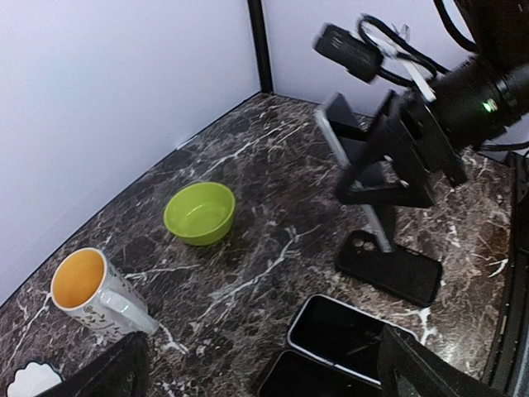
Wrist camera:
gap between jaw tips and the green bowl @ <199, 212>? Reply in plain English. The gap from the gripper tips to the green bowl is around 39.3 centimeters.
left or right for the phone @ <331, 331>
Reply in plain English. In this image, the phone @ <331, 331> sits on the gripper's right.
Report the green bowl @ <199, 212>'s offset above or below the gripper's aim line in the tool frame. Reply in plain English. The up/down move of the end effector in its own frame that lines it up with the green bowl @ <199, 212> is 12.4 centimeters down.
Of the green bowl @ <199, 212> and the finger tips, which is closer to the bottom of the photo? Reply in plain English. The finger tips are closer to the bottom edge than the green bowl @ <199, 212>.
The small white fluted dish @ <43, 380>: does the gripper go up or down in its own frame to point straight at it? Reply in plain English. For pointing at the small white fluted dish @ <43, 380>, the required vertical shift in the tool frame is down.
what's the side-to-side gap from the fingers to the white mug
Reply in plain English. The side offset from the fingertips to the white mug works out to 15.0 centimeters left.
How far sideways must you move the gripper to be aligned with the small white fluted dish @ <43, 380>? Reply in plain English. Seen from the wrist camera, the small white fluted dish is offset from the fingertips by 31.9 centimeters left.
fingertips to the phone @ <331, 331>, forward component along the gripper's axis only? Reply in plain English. Depth-wise, along the approach, the phone @ <331, 331> lies in front of the fingers by 15.3 centimeters.
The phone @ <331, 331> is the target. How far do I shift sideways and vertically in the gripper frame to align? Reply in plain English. To line the gripper up with the phone @ <331, 331> in its own frame, it should move 8.4 centimeters right and 17.9 centimeters down.
